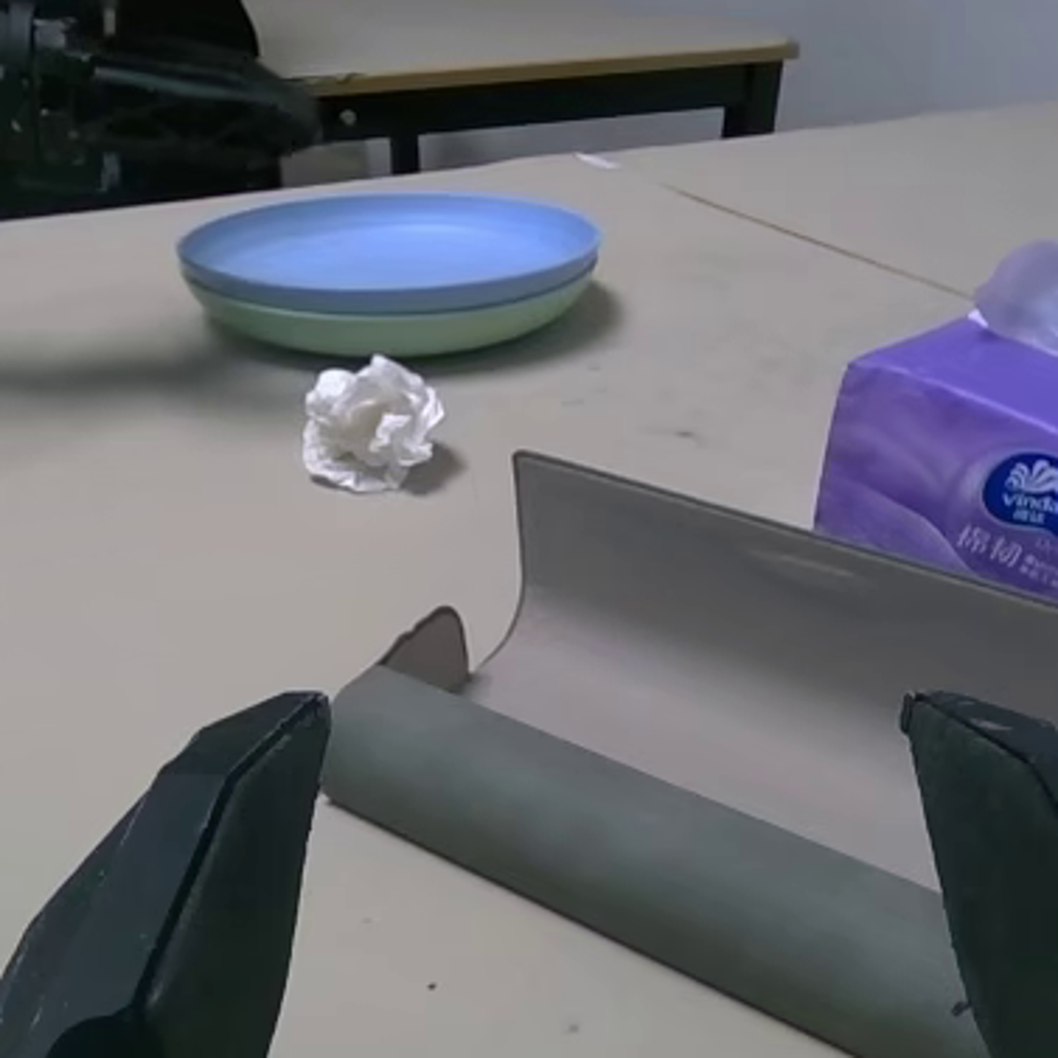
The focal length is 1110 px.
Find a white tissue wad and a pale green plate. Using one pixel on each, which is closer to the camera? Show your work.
White tissue wad: at (369, 422), depth ≈ 35.9 cm
Pale green plate: at (321, 332), depth ≈ 44.2 cm
Compare the depths: 35.9 < 44.2
Answer: white tissue wad
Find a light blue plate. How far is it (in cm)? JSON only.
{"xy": [338, 253], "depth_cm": 55.5}
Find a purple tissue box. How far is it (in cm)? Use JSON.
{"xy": [1056, 444], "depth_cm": 26.9}
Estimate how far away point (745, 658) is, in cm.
26.7
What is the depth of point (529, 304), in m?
0.454
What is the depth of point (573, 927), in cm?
21.8
